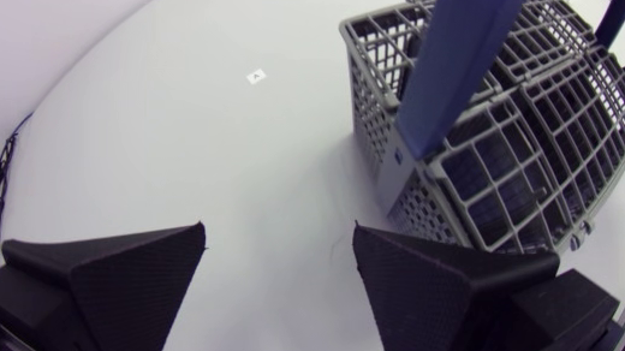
Query: please estimate depth for point <432, 61>
Answer in cm. Roughly is fine.
Result: 7 centimetres
Query: Less than 45 centimetres from the camera: is that where point <243, 227> is? Answer yes or no.
Result: yes
Query: I want the one farther from the camera, point <143, 105> or point <153, 329>.
Result: point <143, 105>
